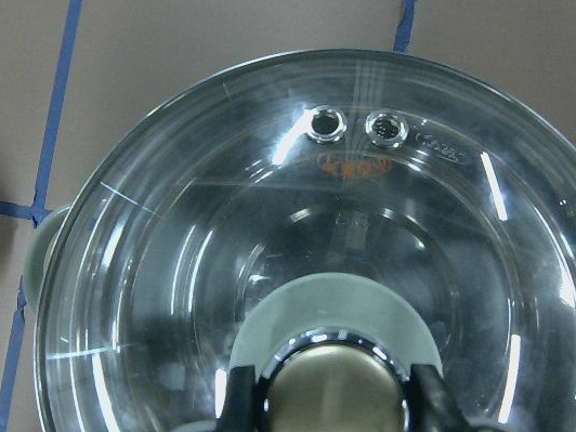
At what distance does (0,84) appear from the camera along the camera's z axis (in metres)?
0.38

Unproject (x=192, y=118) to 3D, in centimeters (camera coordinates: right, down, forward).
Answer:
(-4.0, -4.1, 21.1)

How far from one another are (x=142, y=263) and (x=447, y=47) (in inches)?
9.72

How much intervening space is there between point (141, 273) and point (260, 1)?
0.736 feet

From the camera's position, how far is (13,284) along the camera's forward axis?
1.227 ft

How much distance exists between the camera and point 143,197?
221 millimetres

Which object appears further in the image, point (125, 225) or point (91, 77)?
point (91, 77)

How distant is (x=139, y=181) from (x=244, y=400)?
0.12 meters

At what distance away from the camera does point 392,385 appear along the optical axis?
141 millimetres

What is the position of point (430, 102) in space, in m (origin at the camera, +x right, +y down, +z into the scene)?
(0.058, -0.047, 0.205)

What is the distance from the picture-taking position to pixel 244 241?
28.8cm

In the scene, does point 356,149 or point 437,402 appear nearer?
point 437,402

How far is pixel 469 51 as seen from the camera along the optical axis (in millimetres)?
338

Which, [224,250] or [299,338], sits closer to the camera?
[299,338]

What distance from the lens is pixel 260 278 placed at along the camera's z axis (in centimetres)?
29.8

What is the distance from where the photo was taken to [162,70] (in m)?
0.37
